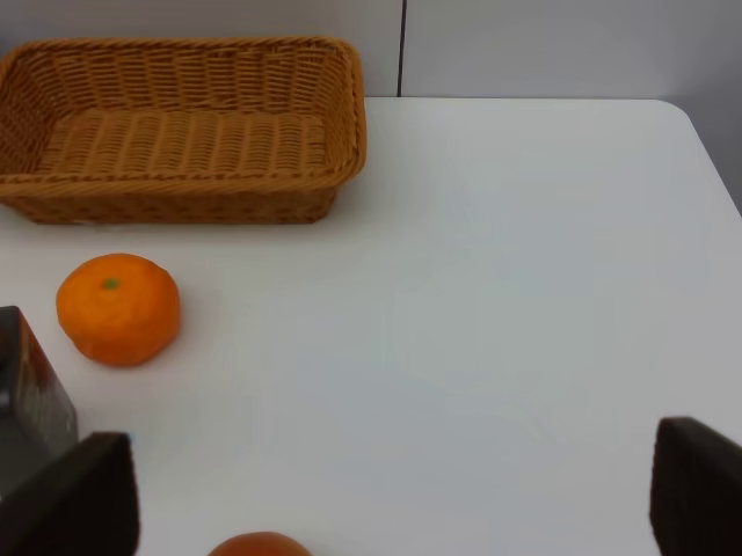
If y increases upward from the bottom of the image, is the y of the bottle at pixel (37,410) minus the y of the round orange fruit at pixel (119,301) positive or negative? Answer: negative
After a vertical cut through the gripper's center, which piece, right or left, should I keep to get rid of the bottle at pixel (37,410)? Answer: right
To tap the round orange fruit at pixel (119,301) on the edge farthest from the gripper, which edge should the gripper aim for, left or right as seen by the camera? Answer: left
In a NumPy image array indexed as img[row, col] with row 0 at the top, is the row index of the round orange fruit at pixel (119,301) larger than that of the bottle at pixel (37,410)? Answer: no
If each half of the frame held a separate inventory, which half's inventory, right or left, would be missing the bottle at pixel (37,410)? Answer: right
